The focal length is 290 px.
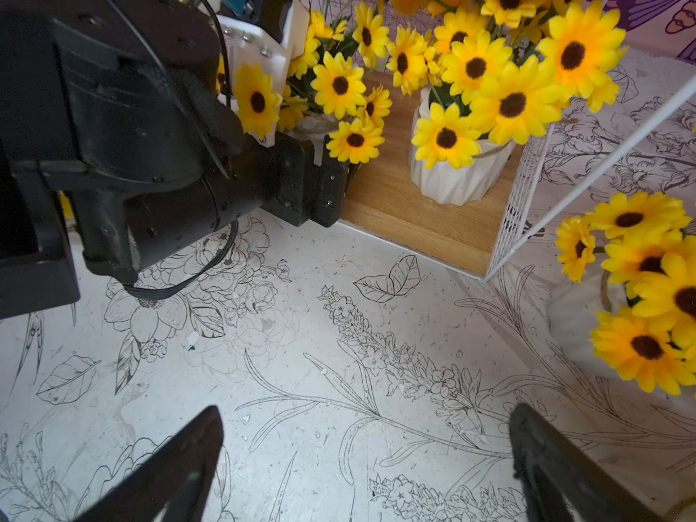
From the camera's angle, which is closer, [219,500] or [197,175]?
[197,175]

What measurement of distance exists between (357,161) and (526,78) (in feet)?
0.366

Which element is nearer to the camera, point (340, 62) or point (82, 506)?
point (340, 62)

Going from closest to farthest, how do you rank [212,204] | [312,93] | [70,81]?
[70,81] → [212,204] → [312,93]

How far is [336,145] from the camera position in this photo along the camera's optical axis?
0.208 metres

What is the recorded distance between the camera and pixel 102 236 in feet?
0.490

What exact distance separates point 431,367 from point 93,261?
24.1 centimetres

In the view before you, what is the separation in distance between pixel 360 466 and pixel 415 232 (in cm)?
19.5

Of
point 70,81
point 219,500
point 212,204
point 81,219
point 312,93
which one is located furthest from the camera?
point 219,500

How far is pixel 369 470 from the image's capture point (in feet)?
0.777

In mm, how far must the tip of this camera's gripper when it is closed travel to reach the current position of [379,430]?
171

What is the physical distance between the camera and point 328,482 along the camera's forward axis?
238mm

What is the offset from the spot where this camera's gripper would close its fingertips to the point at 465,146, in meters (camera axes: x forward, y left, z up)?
(0.064, -0.060, 0.109)

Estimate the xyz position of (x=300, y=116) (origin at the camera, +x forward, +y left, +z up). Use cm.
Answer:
(22.1, 3.5, 10.2)

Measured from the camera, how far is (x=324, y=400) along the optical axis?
0.847 feet

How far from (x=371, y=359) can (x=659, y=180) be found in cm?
34.1

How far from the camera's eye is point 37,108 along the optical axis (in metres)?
0.106

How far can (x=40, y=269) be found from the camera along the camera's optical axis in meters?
0.129

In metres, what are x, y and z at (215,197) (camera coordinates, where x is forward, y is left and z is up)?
(0.184, 0.080, 0.036)

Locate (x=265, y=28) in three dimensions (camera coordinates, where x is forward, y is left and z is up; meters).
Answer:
(0.183, 0.051, 0.135)

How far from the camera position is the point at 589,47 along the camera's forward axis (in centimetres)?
13.4

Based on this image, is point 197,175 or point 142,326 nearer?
point 197,175

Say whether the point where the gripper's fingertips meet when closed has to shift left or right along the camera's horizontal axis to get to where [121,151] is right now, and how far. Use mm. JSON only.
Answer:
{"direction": "left", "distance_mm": 97}

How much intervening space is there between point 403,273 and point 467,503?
0.583 ft

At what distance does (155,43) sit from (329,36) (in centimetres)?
13.3

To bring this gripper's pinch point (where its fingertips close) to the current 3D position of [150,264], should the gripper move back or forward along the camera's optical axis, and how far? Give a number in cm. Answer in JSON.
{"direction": "forward", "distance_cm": 6.8}

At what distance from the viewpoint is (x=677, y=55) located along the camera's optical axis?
0.344 m
